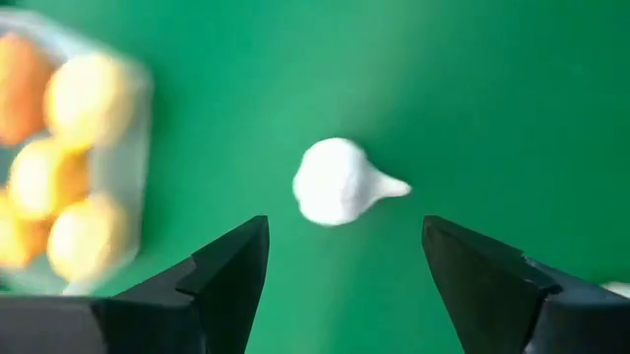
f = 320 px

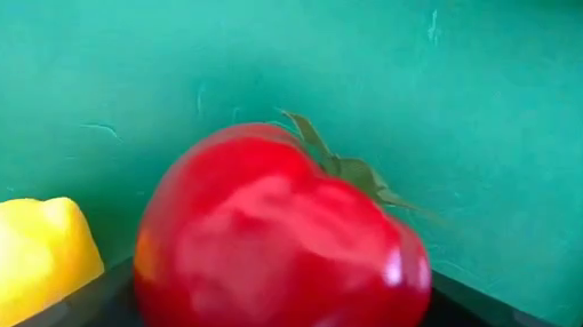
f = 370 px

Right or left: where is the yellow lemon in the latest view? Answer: left
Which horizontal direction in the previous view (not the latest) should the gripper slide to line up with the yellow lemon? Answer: left
